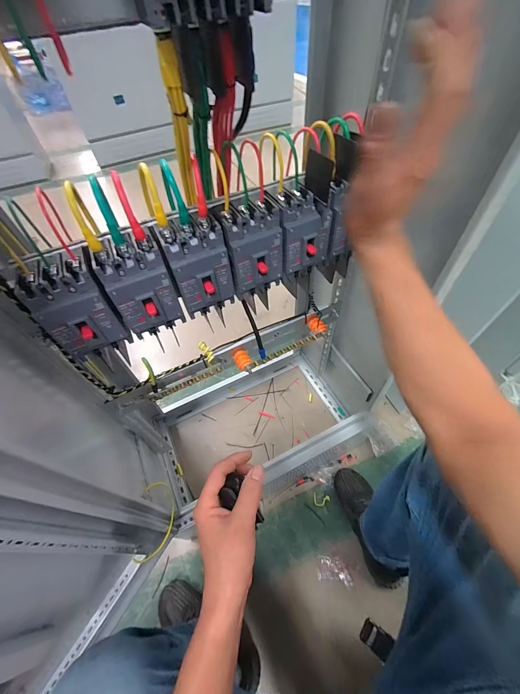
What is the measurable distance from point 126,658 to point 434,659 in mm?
380

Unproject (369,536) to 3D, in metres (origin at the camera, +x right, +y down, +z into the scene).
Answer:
(0.250, 0.435, 0.668)

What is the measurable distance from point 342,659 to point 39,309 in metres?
0.906

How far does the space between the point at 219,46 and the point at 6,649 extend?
689 mm

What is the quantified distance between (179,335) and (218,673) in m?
0.996

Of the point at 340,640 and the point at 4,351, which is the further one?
the point at 340,640

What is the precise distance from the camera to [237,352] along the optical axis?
0.658 meters

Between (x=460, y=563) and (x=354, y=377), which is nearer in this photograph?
(x=460, y=563)

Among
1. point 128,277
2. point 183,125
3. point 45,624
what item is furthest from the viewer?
point 45,624

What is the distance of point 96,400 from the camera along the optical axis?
22.02 inches

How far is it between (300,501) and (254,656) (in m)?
0.332

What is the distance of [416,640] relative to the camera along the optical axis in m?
0.399

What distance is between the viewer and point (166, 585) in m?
0.723

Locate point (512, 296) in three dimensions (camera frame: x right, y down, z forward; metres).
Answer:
(0.506, -0.101, 0.583)

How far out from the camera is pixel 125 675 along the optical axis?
294 mm

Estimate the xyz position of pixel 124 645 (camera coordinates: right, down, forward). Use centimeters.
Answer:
(-15.8, 34.6, 33.7)

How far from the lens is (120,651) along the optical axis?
0.320 meters

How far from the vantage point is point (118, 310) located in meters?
0.367

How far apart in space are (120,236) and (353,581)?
90.1cm

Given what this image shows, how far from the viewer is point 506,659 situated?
323mm

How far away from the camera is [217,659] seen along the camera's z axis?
0.275 m

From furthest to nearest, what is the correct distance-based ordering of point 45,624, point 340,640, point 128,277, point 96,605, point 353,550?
point 353,550 → point 340,640 → point 96,605 → point 45,624 → point 128,277

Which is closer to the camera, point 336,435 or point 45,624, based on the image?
point 45,624
